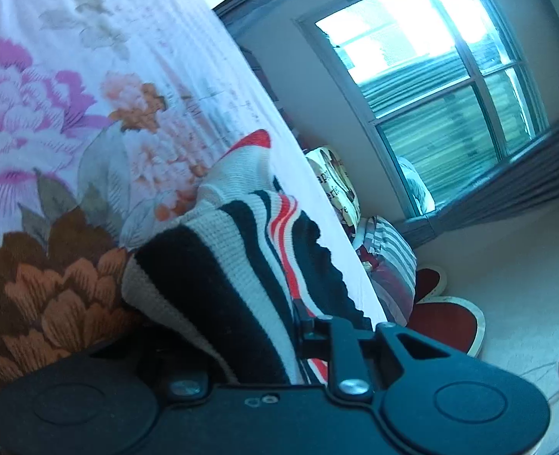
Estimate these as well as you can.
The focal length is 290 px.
How distant is the bed sheet seen at (66, 110) from point (347, 49) in metres? Roughly is fine. Format: JSON
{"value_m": 2.1}

quick check: point (332, 48) or the bed sheet seen at (66, 110) closer to cam? Format: JSON
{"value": "bed sheet seen at (66, 110)"}

Is point (351, 100) less than 4 meters from the camera? Format: JSON
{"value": true}

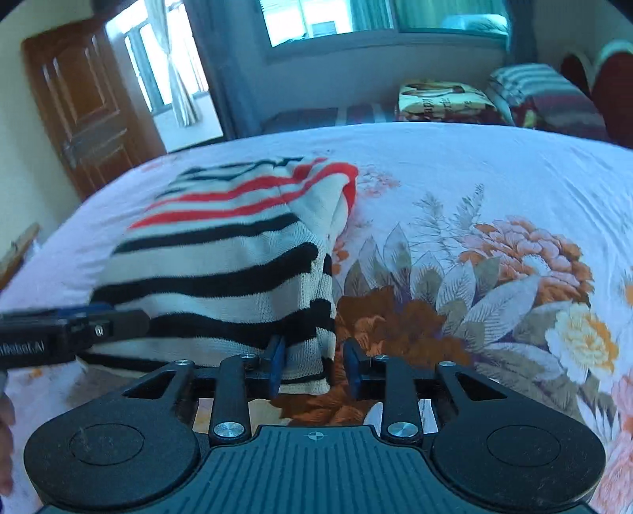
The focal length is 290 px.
How distant is point (248, 144) from point (389, 142) in metres? Roughly is fine. Format: JSON
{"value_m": 0.3}

quick check: point (513, 82) or point (442, 287) closer to cam? Format: JSON
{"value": "point (442, 287)"}

Is point (389, 142) less than 0.8 meters from the camera? Format: JSON
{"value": true}

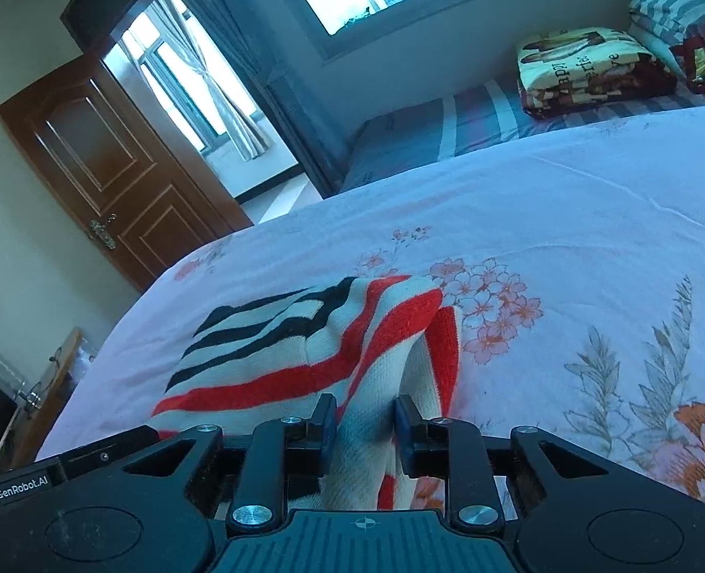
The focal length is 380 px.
How distant is the wooden door seen at (108, 172) from point (239, 135) in metres? Roughly is fine. Format: JSON
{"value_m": 1.9}

quick check: the wooden door seen at (108, 172) or point (466, 120) closer to cam? Format: JSON
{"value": "point (466, 120)"}

Is point (171, 355) less than 0.31 meters from the camera? Format: JSON
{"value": false}

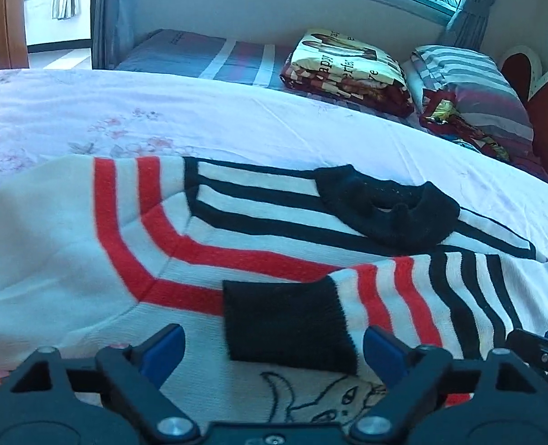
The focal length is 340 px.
How distant is the pale floral bedsheet seen at (239, 115) from the striped pillow seen at (474, 83) in metres? Roughly is fine. Format: JSON
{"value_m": 1.2}

quick check: the black collar seen at (388, 210) or the striped pillow seen at (474, 83) closer to cam? Format: JSON
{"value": "black collar"}

Is the folded printed blanket seen at (347, 69) less than 2 meters from the camera? Format: JSON
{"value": true}

